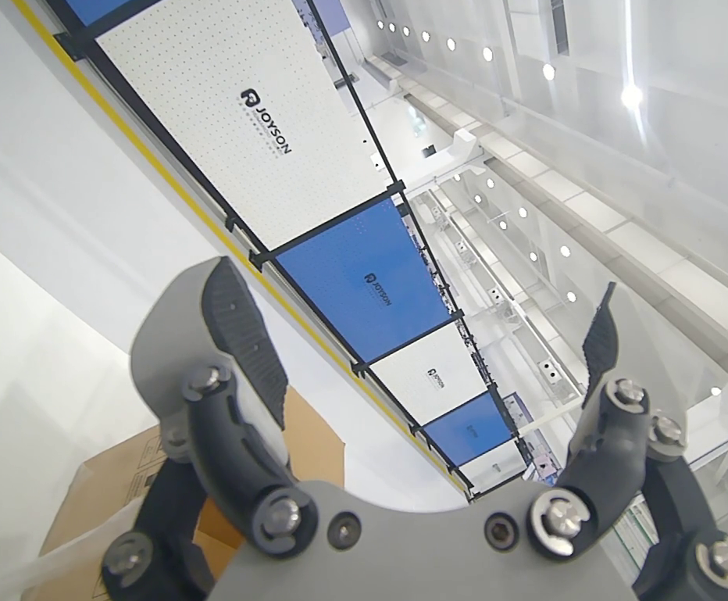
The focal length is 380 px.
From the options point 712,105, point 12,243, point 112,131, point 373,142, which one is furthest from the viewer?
point 712,105

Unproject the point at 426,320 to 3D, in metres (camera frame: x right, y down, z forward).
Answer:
(0.588, 0.190, 3.467)

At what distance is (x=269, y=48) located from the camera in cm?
195.3

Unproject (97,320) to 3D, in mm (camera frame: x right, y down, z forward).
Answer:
(-894, 66, 1376)

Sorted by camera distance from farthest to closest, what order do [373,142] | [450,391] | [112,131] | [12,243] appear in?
[450,391] > [373,142] > [112,131] > [12,243]

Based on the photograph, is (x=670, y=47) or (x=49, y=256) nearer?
(x=49, y=256)

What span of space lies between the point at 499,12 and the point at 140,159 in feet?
42.563

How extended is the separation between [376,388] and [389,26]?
17.938 meters

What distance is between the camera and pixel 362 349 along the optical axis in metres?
3.565

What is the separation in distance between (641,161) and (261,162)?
34.248ft

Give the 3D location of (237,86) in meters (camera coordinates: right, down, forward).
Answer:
(-0.705, -1.176, 2.053)

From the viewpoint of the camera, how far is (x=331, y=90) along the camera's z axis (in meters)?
2.121

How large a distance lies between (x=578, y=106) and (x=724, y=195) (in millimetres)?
4745

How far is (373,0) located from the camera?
15.408 meters

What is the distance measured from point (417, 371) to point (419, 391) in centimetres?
34.3

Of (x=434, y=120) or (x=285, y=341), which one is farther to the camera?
(x=434, y=120)

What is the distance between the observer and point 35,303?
505 mm

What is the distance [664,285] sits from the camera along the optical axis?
779.2cm

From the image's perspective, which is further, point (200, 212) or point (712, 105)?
point (712, 105)

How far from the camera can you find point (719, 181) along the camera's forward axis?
6.809 meters

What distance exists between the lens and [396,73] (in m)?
15.499

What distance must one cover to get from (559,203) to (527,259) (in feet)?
9.328

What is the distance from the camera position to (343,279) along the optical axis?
9.882 ft
